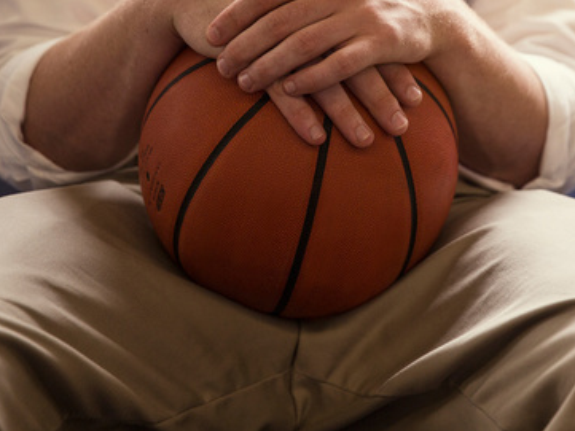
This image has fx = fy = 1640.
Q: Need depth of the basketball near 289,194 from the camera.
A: Close to 46.8 inches.
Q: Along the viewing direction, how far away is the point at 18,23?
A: I'd say 57.4 inches.
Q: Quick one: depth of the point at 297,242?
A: 47.1 inches from the camera.
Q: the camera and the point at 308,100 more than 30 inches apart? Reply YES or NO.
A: YES
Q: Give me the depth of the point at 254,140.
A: About 47.2 inches from the camera.
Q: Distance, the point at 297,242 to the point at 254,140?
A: Looks like 3.2 inches.
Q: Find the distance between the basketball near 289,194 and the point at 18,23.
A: ~15.7 inches
